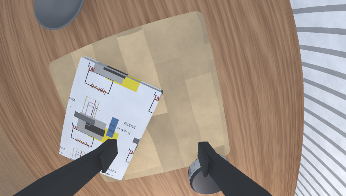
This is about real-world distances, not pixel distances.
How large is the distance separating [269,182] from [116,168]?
367mm

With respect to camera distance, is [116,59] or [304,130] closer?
[116,59]

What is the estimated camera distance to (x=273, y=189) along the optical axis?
15.12 inches

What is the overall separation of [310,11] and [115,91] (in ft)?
1.536

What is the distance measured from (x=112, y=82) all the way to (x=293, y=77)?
1.050 feet

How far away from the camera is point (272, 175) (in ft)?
1.190

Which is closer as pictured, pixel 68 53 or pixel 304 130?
pixel 68 53

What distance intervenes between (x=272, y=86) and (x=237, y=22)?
0.132 meters

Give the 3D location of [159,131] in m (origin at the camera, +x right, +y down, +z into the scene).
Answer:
(-0.023, 0.058, 0.299)

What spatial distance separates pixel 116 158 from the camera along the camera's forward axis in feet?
0.962

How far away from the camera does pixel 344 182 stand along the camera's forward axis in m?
0.294

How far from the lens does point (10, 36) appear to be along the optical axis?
224 mm

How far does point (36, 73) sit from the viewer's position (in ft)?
0.831

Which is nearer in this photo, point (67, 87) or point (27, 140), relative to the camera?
point (67, 87)

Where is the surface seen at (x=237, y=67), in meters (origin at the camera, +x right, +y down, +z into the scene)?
(0.104, -0.050, 0.273)

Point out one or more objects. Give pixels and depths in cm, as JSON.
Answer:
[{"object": "bowl", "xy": [56, 13], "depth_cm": 22.1}, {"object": "book", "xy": [107, 113], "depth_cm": 26.5}]

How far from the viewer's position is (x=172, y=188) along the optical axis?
0.349 m

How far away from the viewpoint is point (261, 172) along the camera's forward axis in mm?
355
